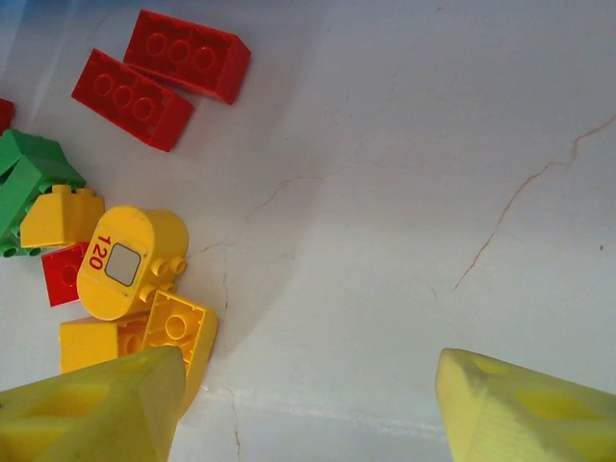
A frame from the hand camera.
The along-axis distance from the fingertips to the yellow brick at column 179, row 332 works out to 0.084 meters.
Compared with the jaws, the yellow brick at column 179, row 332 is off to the left.
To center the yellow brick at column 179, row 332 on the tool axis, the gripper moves 0.069 meters left and 0.065 meters down.
